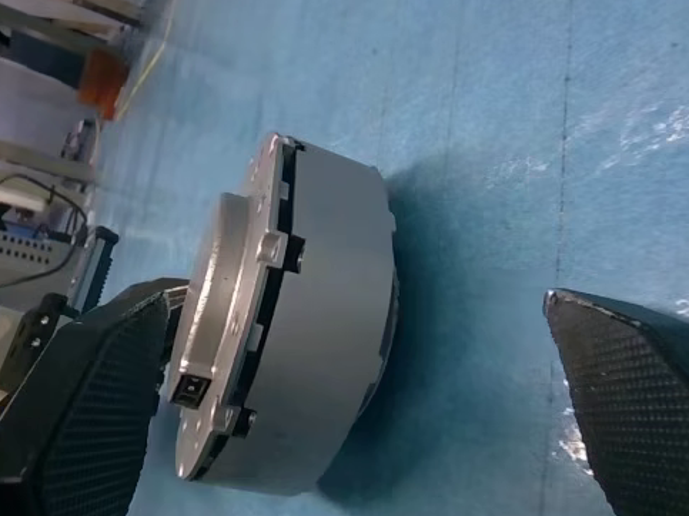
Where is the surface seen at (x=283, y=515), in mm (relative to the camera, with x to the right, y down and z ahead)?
(-20, 82, 179)

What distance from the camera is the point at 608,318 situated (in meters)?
0.086

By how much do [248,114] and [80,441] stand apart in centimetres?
27.5

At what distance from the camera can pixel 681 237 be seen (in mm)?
100

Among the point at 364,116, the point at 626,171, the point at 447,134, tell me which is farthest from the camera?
the point at 364,116

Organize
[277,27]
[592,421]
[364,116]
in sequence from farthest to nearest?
[277,27] > [364,116] > [592,421]

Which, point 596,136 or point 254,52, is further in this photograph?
point 254,52

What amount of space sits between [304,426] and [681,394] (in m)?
0.073

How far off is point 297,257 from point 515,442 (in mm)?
57

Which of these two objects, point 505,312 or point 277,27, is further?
point 277,27

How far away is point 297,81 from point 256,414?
0.189m

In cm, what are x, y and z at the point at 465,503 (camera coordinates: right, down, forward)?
(2.6, 5.2, 12.2)

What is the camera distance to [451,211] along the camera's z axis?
0.148 metres

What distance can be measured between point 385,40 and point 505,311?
0.120 metres

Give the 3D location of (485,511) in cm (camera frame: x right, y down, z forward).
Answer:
(2.9, 5.2, 11.8)

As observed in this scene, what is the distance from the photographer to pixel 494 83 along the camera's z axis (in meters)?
0.147

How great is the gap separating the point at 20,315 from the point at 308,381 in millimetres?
175

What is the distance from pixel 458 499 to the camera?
0.124 m

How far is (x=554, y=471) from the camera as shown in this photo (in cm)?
10.7

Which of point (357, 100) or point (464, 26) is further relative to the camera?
point (357, 100)

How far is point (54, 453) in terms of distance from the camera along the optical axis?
0.190 feet

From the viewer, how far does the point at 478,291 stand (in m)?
0.133

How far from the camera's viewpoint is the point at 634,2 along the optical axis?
11.9cm
